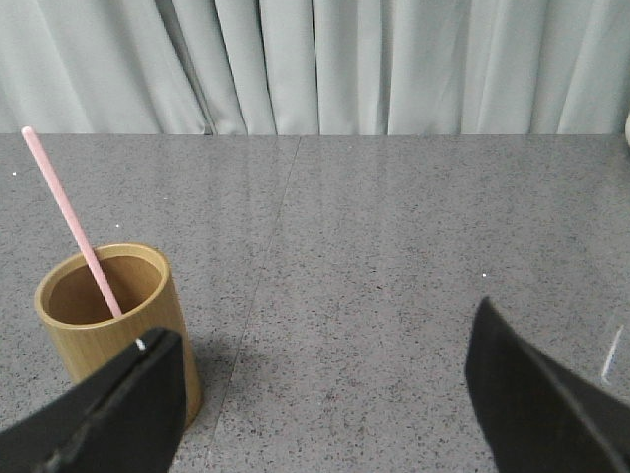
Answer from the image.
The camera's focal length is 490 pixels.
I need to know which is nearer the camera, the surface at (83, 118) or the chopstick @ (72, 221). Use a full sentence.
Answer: Comparing how far the surface at (83, 118) and the chopstick @ (72, 221) are from the camera, the nearer is the chopstick @ (72, 221).
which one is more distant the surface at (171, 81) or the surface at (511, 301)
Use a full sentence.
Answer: Of the surface at (171, 81) and the surface at (511, 301), the more distant from the viewpoint is the surface at (171, 81).
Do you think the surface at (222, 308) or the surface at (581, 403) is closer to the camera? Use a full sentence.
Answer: Out of the surface at (222, 308) and the surface at (581, 403), closest to the camera is the surface at (581, 403).
